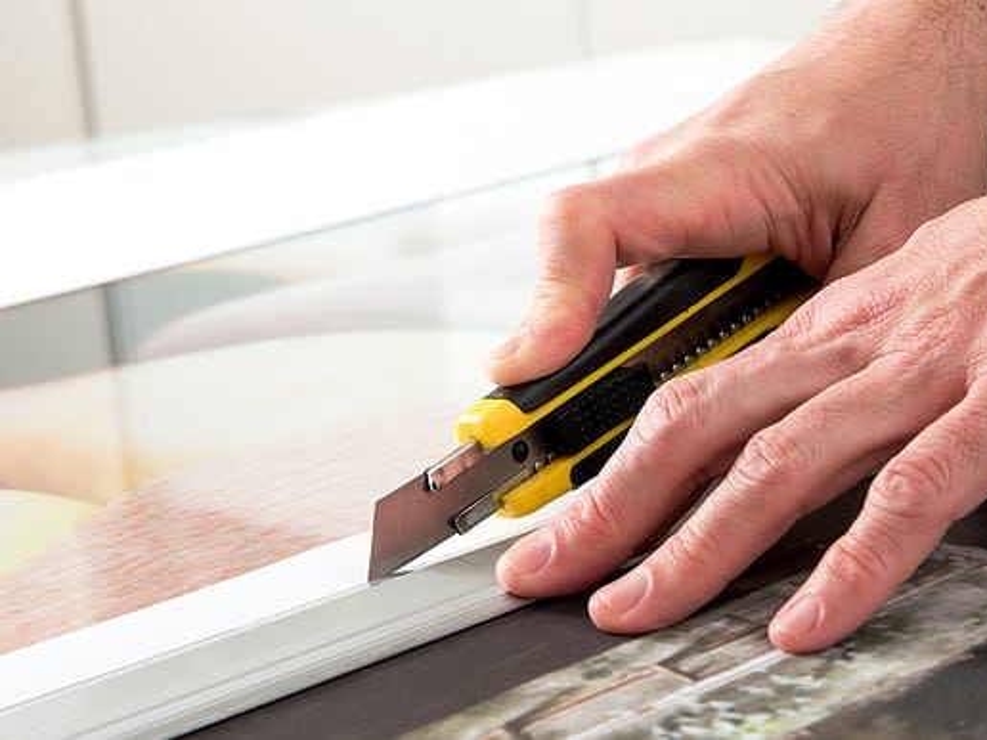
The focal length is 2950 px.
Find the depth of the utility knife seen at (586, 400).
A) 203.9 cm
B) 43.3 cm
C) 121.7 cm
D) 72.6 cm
D
